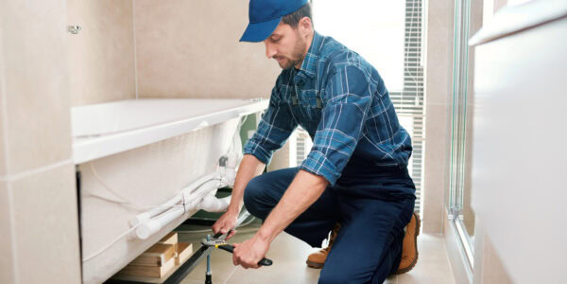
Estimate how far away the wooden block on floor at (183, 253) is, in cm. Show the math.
Endpoints: (180, 242), (180, 265)
True size ≈ 9.4 cm
Size in pixels = 265 - 242 = 23 px
Focal length ≈ 490 px
Distance = focal length * true size / size in pixels = 490 * 9.4 / 23 = 200.3 cm
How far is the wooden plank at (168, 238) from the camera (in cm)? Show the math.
Endpoints: (159, 241), (177, 241)
True size ≈ 7.2 cm
Size in pixels = 177 - 159 = 18 px
Distance = focal length * true size / size in pixels = 490 * 7.2 / 18 = 196.0 cm
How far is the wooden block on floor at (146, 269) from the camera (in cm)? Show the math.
Endpoints: (118, 273), (175, 264)
True size ≈ 21.8 cm
Size in pixels = sqrt((175 - 118)^2 + (273 - 264)^2) = 58 px
Distance = focal length * true size / size in pixels = 490 * 21.8 / 58 = 184.2 cm
